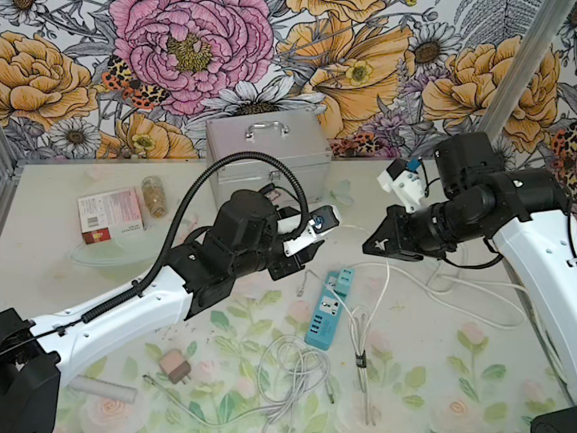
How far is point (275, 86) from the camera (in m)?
1.106
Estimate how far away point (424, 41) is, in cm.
102.2
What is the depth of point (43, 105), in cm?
114.8
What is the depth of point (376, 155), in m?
1.283
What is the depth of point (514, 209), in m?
0.500
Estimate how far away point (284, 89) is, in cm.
111.0
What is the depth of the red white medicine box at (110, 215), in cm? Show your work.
Edge pixels: (79, 222), (141, 208)
True size: about 13.8 cm
Size in the image = sqrt((141 - 79)^2 + (222 - 208)^2) = 64 px
Focal length: about 490 px
Depth = focal length * true size / size in the image = 490 * 13.8 / 64 = 105.7 cm
